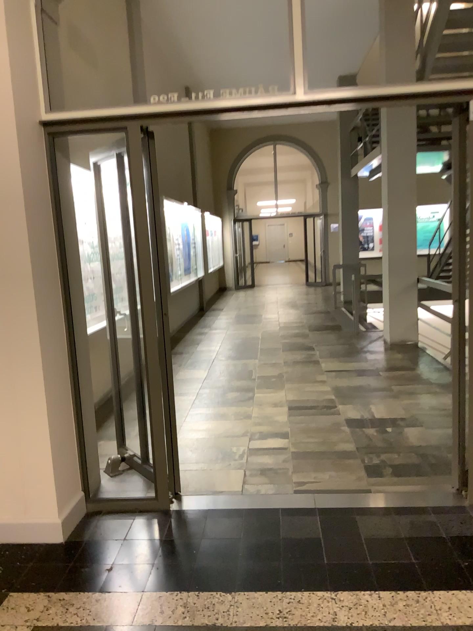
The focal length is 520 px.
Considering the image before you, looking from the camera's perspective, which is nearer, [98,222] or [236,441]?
[98,222]

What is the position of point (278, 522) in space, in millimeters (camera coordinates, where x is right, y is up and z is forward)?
(224, -1116, 2734)

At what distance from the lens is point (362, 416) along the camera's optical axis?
4.22 m

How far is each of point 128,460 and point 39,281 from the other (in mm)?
1487

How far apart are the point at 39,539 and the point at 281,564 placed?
1237 millimetres

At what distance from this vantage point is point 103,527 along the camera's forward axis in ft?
9.10

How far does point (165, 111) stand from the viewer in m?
2.63

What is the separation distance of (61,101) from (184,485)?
7.56 feet

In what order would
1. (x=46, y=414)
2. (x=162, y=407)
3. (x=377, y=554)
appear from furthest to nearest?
1. (x=162, y=407)
2. (x=46, y=414)
3. (x=377, y=554)

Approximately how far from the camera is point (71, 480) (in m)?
2.84

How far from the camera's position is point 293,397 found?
484 centimetres

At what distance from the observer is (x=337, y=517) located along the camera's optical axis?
2748 millimetres

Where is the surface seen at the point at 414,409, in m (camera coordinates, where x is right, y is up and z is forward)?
(1.46, -0.83, 4.30)

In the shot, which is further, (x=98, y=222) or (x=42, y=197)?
(x=98, y=222)

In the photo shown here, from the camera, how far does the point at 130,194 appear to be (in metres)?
2.72

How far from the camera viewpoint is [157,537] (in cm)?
265

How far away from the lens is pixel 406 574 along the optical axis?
7.46ft

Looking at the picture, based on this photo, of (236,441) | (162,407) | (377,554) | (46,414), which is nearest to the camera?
(377,554)

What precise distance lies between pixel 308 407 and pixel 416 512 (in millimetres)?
1833

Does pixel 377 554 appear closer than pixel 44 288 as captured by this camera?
Yes

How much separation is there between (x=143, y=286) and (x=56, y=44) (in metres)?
1.32

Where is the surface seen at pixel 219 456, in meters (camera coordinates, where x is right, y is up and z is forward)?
(-0.11, -1.03, 3.65)

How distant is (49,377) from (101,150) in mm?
1610
